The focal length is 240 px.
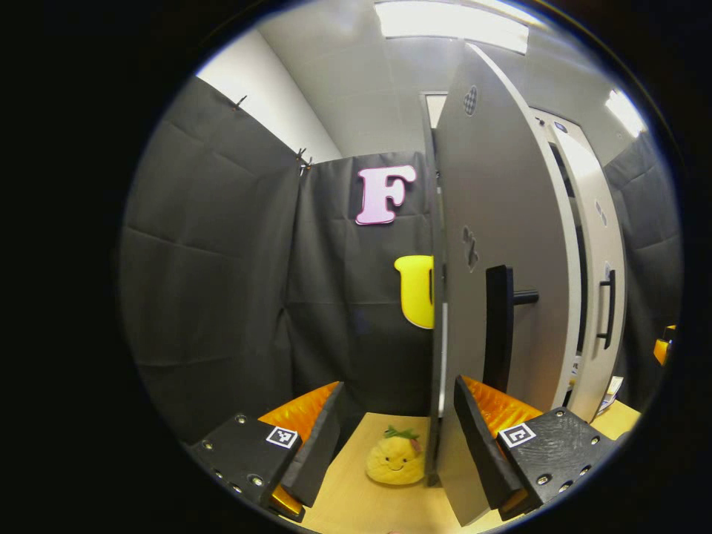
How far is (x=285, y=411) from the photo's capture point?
0.339ft

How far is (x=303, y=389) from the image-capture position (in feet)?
3.49

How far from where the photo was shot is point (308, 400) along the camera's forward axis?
4.68 inches

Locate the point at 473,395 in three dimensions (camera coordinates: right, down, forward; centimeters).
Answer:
(6.7, 8.9, 10.9)

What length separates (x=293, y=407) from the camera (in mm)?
109

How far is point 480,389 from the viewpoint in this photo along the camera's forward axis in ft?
0.37

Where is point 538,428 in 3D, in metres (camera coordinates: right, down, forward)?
(0.072, 0.079, 0.052)

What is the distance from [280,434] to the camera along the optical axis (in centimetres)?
7.6

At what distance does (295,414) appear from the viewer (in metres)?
0.10

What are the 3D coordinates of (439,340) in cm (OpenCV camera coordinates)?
(14.6, 15.0, 38.6)

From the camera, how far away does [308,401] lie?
4.66 inches

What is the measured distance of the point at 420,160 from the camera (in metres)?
1.04
